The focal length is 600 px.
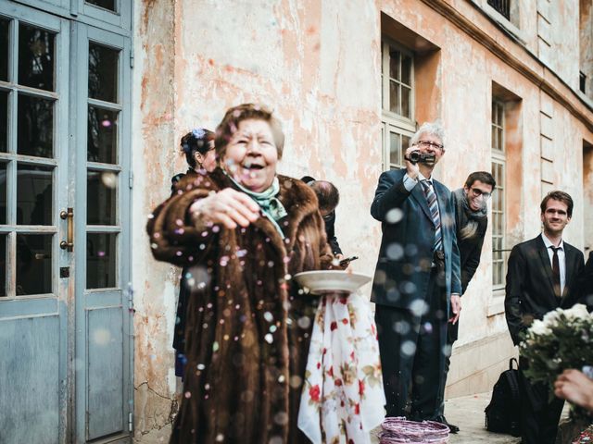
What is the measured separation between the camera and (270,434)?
2322 mm

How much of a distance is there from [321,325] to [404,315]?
6.06 ft

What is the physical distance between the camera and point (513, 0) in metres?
10.0

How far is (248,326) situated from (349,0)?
14.4ft

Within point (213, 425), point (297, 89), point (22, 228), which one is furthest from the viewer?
point (297, 89)

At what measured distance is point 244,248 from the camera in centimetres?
238

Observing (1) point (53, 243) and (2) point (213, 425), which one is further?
(1) point (53, 243)

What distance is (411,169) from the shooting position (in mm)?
4047

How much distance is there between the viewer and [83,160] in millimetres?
3904

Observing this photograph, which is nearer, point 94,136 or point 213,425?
point 213,425

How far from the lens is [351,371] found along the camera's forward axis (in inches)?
99.3

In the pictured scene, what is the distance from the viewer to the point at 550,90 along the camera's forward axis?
1102 cm

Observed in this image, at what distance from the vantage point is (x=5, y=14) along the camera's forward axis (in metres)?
3.53

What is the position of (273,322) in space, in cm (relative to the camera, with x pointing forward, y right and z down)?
(238, -9, 40)

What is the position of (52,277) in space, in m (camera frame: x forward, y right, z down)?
(3.76, -1.52, 0.35)

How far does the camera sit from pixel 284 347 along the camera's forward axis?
239 centimetres

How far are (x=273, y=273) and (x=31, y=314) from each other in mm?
1972

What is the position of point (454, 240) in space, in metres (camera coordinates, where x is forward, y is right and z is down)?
(4.54, 1.19, 0.14)

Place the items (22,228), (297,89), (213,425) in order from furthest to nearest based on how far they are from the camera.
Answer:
1. (297,89)
2. (22,228)
3. (213,425)

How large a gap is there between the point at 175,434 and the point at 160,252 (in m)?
0.75

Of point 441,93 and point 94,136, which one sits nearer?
point 94,136

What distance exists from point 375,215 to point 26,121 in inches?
93.7

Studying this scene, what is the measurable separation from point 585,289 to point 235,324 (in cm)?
307
